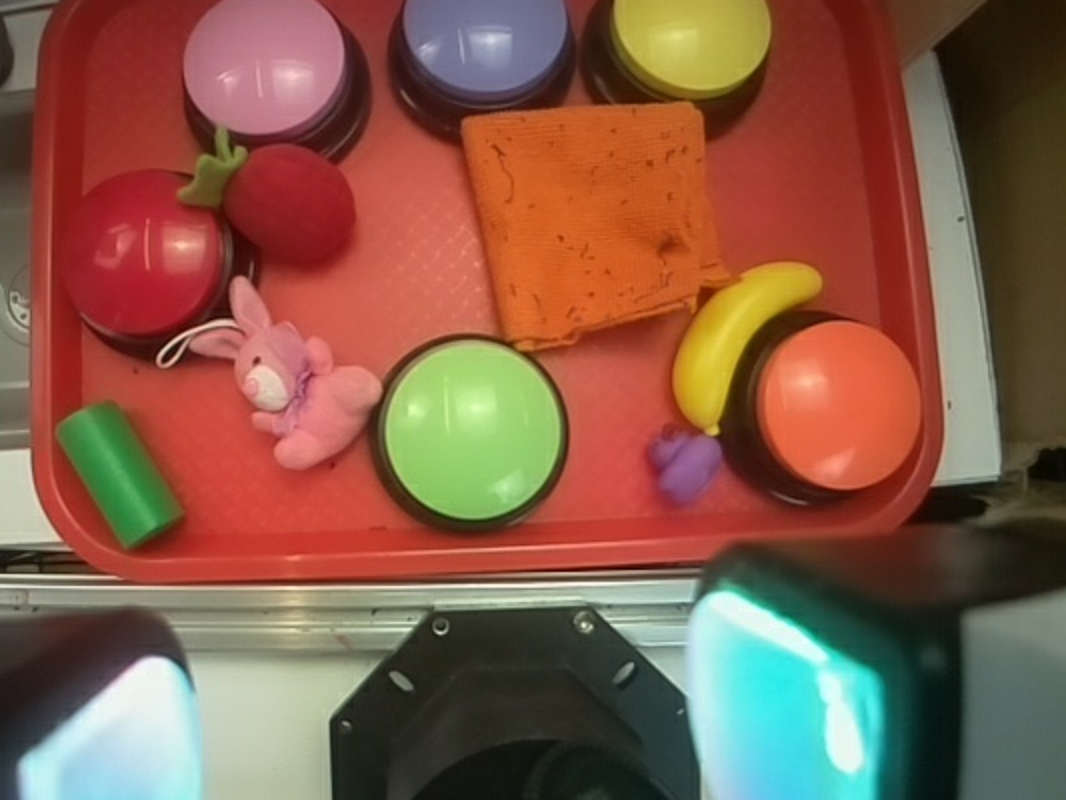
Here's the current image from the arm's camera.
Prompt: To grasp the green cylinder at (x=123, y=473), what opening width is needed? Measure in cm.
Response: 2.9 centimetres

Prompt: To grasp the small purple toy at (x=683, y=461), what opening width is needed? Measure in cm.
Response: 2.8 centimetres

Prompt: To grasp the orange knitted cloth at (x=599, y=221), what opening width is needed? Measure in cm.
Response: 9.9 centimetres

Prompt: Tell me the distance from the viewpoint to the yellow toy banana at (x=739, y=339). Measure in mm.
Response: 281 millimetres

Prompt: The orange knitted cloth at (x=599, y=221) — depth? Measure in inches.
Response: 11.5 inches

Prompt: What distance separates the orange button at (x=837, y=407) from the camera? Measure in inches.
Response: 10.7 inches

